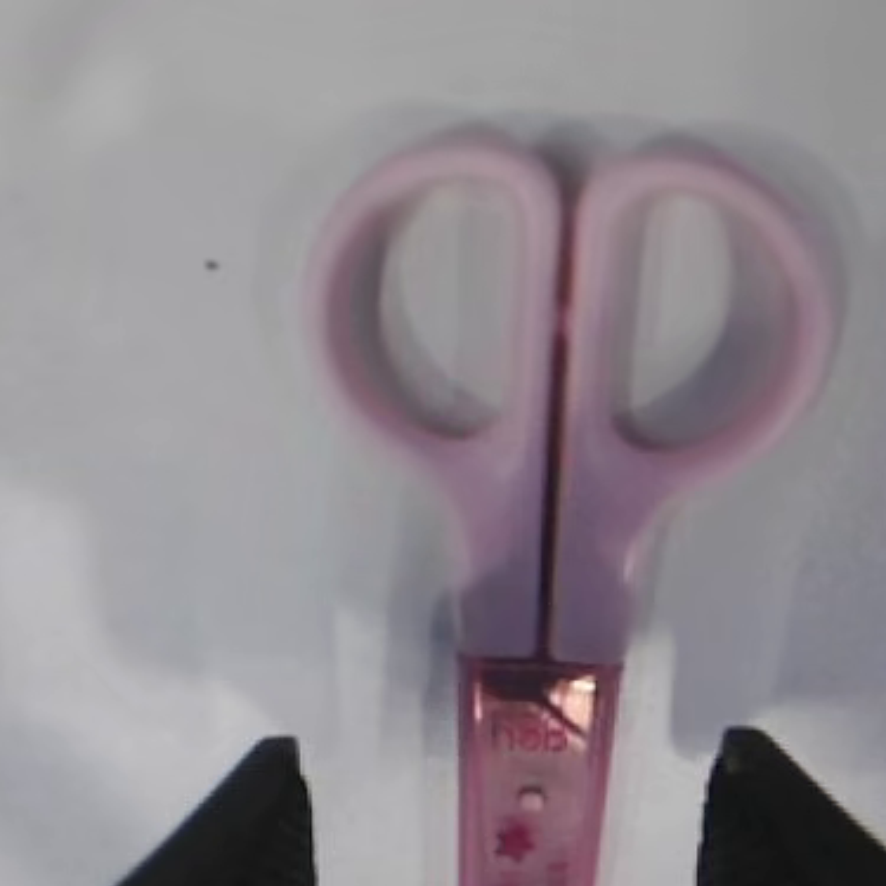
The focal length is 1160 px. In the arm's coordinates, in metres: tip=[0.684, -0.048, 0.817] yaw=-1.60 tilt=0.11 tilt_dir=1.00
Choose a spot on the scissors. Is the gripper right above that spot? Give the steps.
Scissors: at (551, 709)
Going straight down, the gripper lands at: (506, 712)
Gap right in the image ≈ 0.005 m
Gap up in the image ≈ 0.000 m
Image right, in the arm's axes = (cos(yaw), sin(yaw)) = (cos(-1.60), sin(-1.60)) = (-0.029, -1.000)
Image up, in the arm's axes = (-sin(yaw), cos(yaw)) = (1.000, -0.029)
Move = gap right × image right + gap up × image up = 0.005 × (-0.029, -1.000) + 0.000 × (1.000, -0.029) = (0.000, -0.005) m
Target = tip + move = (0.684, -0.048) + (0.000, -0.005) = (0.684, -0.053) m
Distance to move = √(0.000² + (-0.005)²) = 0.005 m
Lined up (within 0.02 m)? 0.005 < 0.02, so yes
